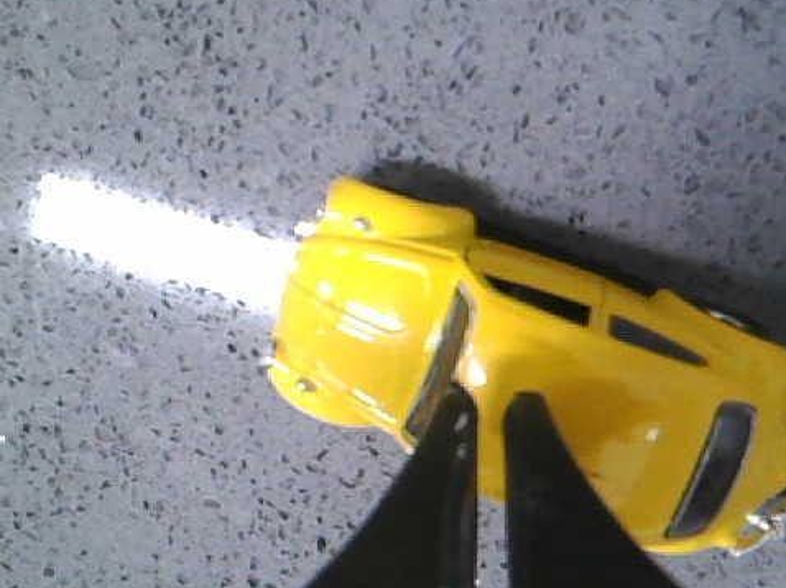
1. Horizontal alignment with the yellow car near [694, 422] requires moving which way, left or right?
Right.
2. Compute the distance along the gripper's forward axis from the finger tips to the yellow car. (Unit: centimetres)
1.6 centimetres.
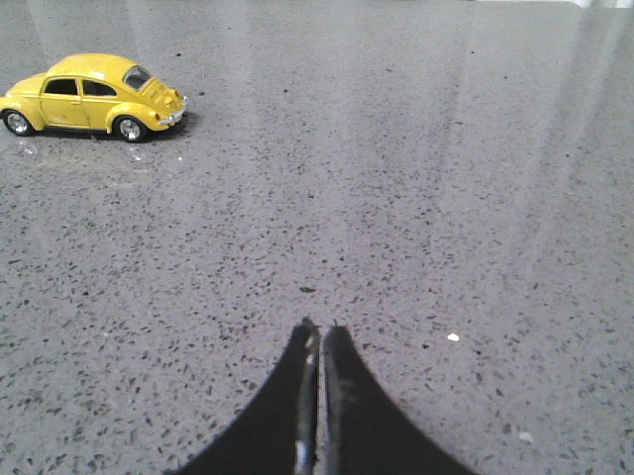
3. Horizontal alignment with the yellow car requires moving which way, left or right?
Left.
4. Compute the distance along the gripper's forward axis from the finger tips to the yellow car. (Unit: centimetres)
19.2 centimetres.
